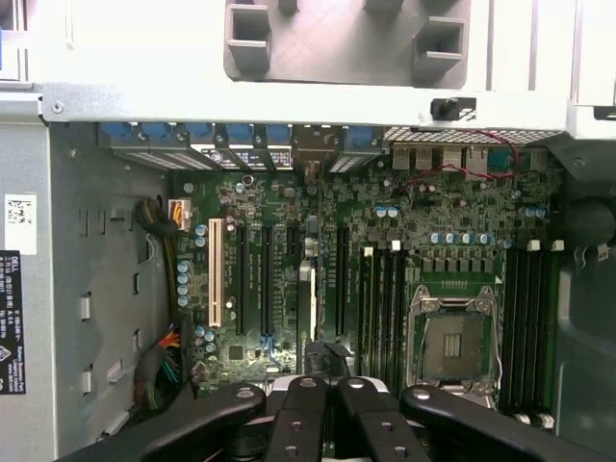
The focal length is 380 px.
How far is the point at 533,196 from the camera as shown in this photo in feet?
1.04

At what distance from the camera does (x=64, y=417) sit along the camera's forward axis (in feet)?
0.57

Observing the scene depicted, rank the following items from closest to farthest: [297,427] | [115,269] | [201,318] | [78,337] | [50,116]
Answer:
1. [297,427]
2. [50,116]
3. [78,337]
4. [115,269]
5. [201,318]

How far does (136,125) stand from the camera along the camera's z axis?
195 mm

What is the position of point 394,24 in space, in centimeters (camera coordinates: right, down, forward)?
(7.4, -17.8, 31.8)

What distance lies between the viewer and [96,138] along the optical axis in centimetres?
19.6

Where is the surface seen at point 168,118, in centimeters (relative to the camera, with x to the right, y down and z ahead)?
(-5.8, -4.9, 15.7)

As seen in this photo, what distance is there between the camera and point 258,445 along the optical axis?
3.73 inches

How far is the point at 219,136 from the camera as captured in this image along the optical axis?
0.650ft

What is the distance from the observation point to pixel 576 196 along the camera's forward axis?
0.987 ft

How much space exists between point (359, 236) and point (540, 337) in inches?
6.97

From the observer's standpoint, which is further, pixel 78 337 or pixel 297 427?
pixel 78 337

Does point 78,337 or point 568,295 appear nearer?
point 78,337

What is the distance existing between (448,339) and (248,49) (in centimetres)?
28.2

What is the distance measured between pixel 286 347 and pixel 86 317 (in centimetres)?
16.5

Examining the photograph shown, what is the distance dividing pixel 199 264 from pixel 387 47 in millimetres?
240

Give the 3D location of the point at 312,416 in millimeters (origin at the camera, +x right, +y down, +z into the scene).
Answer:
(1, 43, 89)

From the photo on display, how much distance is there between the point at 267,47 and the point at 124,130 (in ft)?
0.47

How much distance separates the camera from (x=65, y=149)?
172 millimetres

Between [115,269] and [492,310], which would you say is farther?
[492,310]

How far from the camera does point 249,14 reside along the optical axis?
0.28 meters

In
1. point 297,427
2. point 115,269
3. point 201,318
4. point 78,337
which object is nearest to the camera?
point 297,427

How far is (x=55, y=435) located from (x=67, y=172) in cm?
11.9
